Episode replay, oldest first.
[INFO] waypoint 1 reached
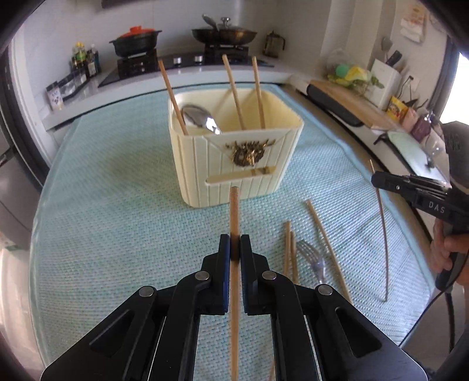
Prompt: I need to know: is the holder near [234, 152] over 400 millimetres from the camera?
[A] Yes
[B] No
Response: [B] No

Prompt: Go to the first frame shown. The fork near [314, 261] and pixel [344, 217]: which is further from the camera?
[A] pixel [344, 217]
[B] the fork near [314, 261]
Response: [A] pixel [344, 217]

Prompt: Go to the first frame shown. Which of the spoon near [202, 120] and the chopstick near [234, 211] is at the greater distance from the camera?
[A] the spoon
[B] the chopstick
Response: [A] the spoon

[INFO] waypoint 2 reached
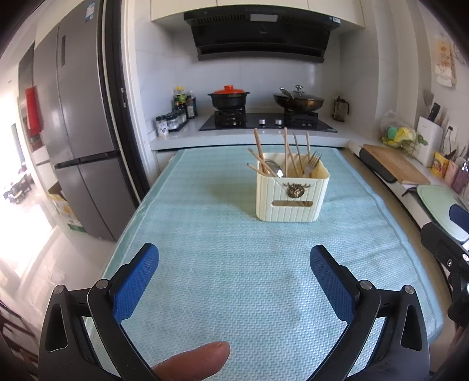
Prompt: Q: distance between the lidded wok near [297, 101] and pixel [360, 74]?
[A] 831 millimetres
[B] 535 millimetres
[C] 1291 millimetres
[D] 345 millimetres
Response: [B] 535 millimetres

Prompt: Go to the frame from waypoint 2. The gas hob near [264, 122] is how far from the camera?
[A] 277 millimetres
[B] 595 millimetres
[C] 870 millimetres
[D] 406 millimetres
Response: [C] 870 millimetres

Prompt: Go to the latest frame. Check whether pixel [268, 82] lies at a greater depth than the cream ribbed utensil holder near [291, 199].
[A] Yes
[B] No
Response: [A] Yes

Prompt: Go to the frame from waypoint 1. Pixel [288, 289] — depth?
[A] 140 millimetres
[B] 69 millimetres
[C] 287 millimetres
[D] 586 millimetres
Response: [B] 69 millimetres

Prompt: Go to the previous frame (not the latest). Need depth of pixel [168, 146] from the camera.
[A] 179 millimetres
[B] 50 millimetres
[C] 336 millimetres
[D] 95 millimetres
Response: [C] 336 millimetres

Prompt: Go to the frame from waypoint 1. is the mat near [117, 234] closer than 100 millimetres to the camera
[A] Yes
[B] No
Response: [B] No

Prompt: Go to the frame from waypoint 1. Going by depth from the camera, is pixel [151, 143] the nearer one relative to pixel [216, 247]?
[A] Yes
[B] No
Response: [B] No

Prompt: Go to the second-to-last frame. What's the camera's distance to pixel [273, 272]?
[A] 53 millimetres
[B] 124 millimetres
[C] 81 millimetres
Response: [C] 81 millimetres

